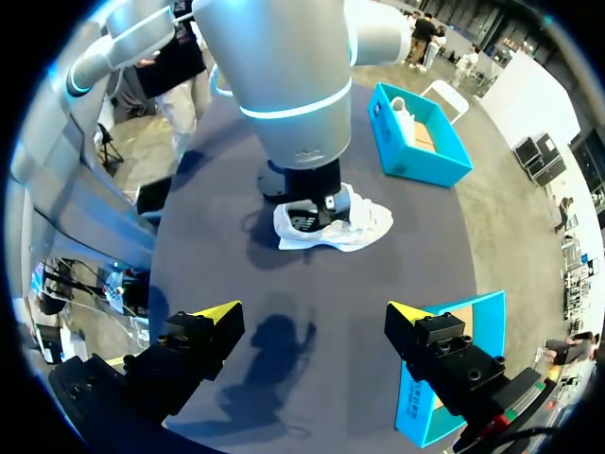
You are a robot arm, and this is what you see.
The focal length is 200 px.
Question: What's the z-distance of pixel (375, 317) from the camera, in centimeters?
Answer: about 43.0 centimeters

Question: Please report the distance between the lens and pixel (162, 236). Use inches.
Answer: about 16.1 inches

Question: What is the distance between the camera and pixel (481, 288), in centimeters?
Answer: about 137.9 centimeters

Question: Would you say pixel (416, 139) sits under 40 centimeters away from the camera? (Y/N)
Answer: N

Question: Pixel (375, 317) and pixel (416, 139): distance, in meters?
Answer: about 0.684 meters

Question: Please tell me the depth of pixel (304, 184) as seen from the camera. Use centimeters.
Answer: about 23.8 centimeters

